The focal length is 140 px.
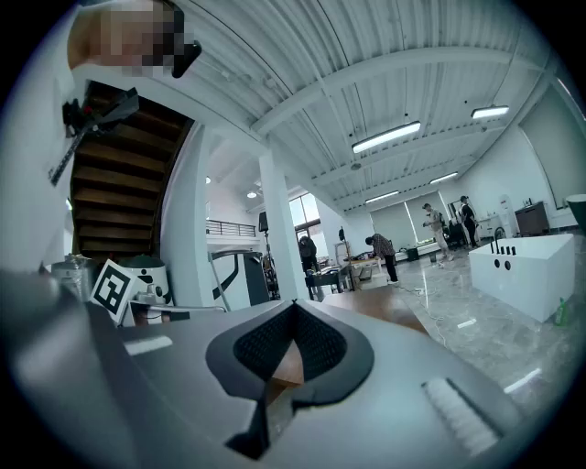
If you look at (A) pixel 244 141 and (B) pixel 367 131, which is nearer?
(A) pixel 244 141

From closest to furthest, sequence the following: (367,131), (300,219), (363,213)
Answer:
(367,131) < (363,213) < (300,219)

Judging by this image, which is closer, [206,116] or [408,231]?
[206,116]

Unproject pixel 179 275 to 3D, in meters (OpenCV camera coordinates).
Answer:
(-1.119, 0.421, 1.076)

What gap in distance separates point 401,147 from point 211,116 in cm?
316.9

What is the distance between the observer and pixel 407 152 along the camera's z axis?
6.680 ft

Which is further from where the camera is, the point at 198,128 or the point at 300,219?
the point at 300,219

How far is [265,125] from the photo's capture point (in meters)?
1.370

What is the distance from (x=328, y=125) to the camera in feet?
5.665

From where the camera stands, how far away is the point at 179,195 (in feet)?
4.046

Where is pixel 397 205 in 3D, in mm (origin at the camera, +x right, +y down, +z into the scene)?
(3772, -960, 4320)

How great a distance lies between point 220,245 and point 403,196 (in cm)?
832.8

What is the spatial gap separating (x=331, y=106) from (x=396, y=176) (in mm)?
3344

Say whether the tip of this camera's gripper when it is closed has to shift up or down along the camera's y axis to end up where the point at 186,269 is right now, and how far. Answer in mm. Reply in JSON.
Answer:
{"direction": "down", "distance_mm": 260}

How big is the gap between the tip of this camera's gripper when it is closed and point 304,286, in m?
1.497

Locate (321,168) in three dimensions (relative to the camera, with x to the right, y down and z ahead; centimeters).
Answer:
(58.7, -137.4, 279.0)

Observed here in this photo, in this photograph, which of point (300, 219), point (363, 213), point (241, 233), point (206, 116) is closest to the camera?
point (206, 116)

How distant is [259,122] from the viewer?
4.645 feet

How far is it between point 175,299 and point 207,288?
0.911m

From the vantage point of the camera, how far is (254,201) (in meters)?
8.290

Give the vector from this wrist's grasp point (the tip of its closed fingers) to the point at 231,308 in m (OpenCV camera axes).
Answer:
(-0.611, 0.693, 1.073)

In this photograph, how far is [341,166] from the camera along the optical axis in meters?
2.757

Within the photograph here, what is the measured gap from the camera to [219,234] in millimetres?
6786

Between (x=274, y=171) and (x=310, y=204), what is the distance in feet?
17.288

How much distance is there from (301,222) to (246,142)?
5.590 meters

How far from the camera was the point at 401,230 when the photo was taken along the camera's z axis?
4256 mm

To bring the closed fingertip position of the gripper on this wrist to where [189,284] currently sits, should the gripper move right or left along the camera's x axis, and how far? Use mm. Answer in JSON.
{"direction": "left", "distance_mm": 819}
